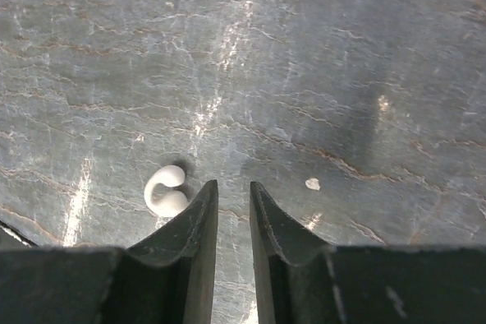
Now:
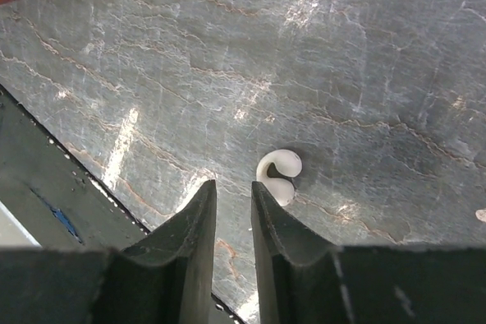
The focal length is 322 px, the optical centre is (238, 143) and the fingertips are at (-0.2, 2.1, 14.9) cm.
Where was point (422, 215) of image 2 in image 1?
[271, 195]
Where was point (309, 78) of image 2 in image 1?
[160, 98]
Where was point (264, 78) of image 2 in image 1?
[128, 104]
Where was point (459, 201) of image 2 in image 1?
[292, 177]
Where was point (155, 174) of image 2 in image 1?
[60, 208]
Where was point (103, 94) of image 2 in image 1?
[0, 144]
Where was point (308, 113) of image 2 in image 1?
[167, 127]
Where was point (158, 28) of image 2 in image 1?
[35, 76]
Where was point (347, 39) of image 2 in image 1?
[180, 62]
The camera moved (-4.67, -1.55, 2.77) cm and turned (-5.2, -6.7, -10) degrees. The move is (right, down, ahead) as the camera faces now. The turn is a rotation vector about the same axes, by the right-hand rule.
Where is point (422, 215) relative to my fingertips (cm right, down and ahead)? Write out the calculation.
Match in image 1: (271, 195)
Lens distortion: small
Corrected for the turn = (271, 195) rotated by (5.2, 6.7, 10) degrees = (302, 174)
Parallax in x = 302 - 422 = -120 px
Pixels from centre = 302 - 238 = 64 px
Depth = (focal length * move right - pixels from centre * move ahead) / parallax = (322 * (-4.67) - 64 * 2.77) / (-120) = (-1503.74 - 177.28) / (-120) = -1681.02 / (-120) = 14.0 cm
Right of the camera = (x - centre x) * depth / focal length = (422 - 238) * 14.0 / 322 = 8.0 cm
Down from the camera = (y - centre y) * depth / focal length = (215 - 143) * 14.0 / 322 = 3.1 cm
Offset = (right, down, depth) - fingertips = (8.0, 3.1, 14.0) - (-0.2, 2.1, 14.9) = (8.2, 1.0, -0.9) cm
Would the fingertips close on that exact spot? no
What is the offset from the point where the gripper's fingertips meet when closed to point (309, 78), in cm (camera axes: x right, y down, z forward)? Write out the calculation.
Match in image 1: (160, 98)
Lens distortion: small
Corrected for the turn = (160, 98) rotated by (5.2, 6.7, 10) degrees = (209, 59)
Parallax in x = 209 - 309 = -100 px
Pixels from centre = 209 - 238 = -29 px
Depth = (focal length * move right - pixels from centre * move ahead) / parallax = (322 * (-4.67) - (-29) * 2.77) / (-100) = (-1503.74 - (-80.33)) / (-100) = -1423.41 / (-100) = 14.2 cm
Right of the camera = (x - centre x) * depth / focal length = (309 - 238) * 14.2 / 322 = 3.1 cm
Down from the camera = (y - centre y) * depth / focal length = (78 - 143) * 14.2 / 322 = -2.9 cm
Offset = (right, down, depth) - fingertips = (3.1, -2.9, 14.2) - (-0.2, 2.1, 14.9) = (3.3, -5.0, -0.7) cm
Would the fingertips close on that exact spot? no
